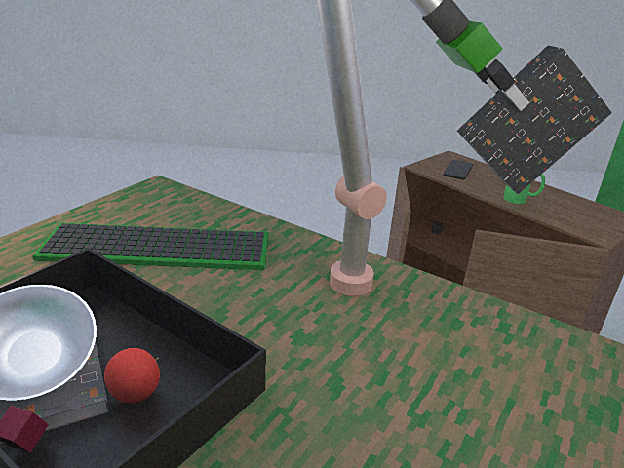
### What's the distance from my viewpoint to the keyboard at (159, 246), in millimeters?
1041 mm.

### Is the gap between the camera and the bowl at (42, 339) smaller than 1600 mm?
Yes.

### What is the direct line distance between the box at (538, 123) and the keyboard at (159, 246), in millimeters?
762 mm.

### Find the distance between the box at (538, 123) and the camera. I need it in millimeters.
998 mm.

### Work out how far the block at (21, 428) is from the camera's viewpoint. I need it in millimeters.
604 mm.

